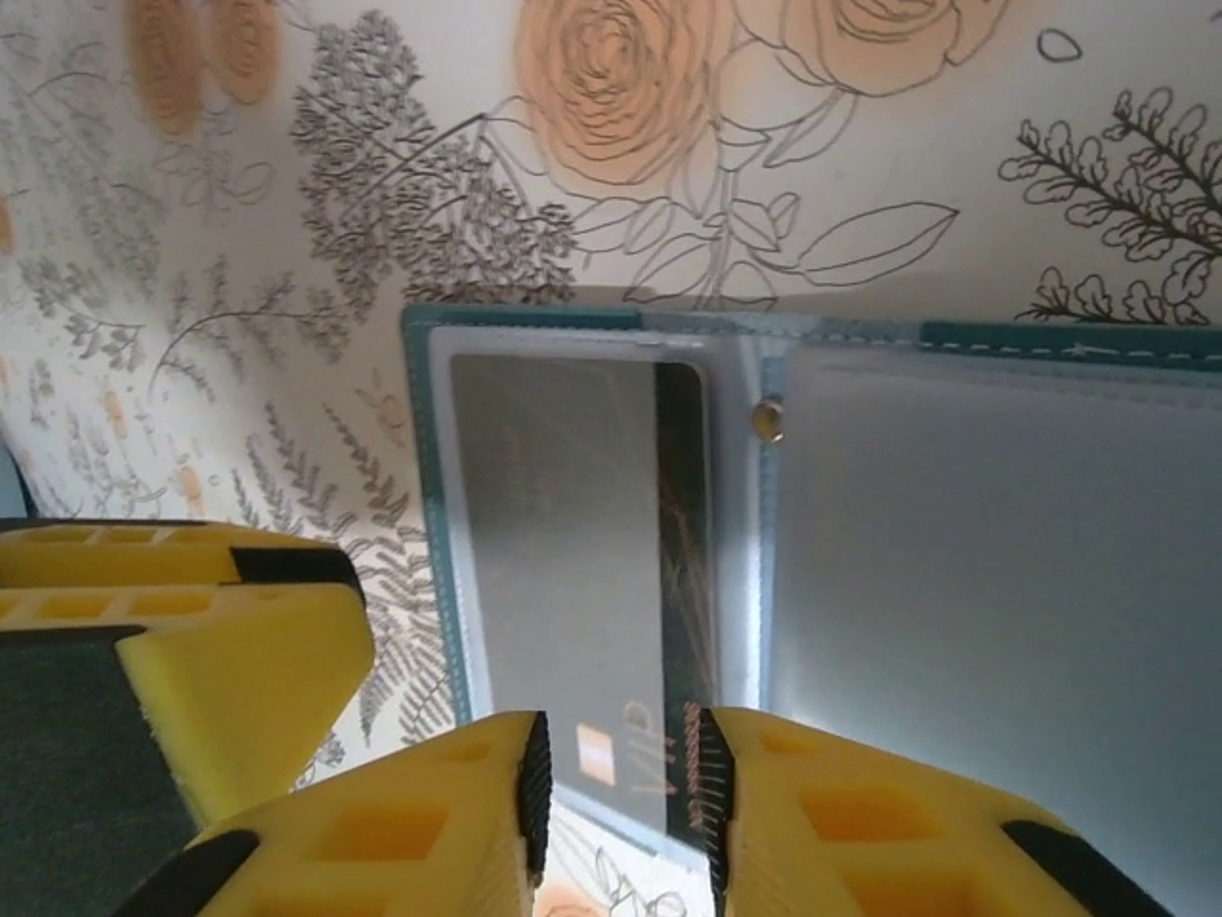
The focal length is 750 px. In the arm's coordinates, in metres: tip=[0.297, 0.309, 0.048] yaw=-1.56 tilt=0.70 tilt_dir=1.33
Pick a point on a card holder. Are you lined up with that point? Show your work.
Card holder: at (965, 516)
Spot straight below the gripper: (732, 655)
Offset right in the picture ≈ 0.030 m
Offset up in the picture ≈ 0.030 m
Picture right, in the arm's axes = (cos(yaw), sin(yaw)) = (cos(-1.56), sin(-1.56)) = (0.011, -1.000)
Picture up, in the arm's axes = (-sin(yaw), cos(yaw)) = (1.000, 0.011)
Move = offset right · picture right + offset up · picture up = 0.030 · (0.011, -1.000) + 0.030 · (1.000, 0.011) = (0.030, -0.030) m
New position = tip + move = (0.297, 0.309) + (0.030, -0.030) = (0.327, 0.279) m
Distance to move = √(0.030² + (-0.030)²) = 0.042 m
Lined up (within 0.02 m)? 0.042 ≥ 0.02, so no
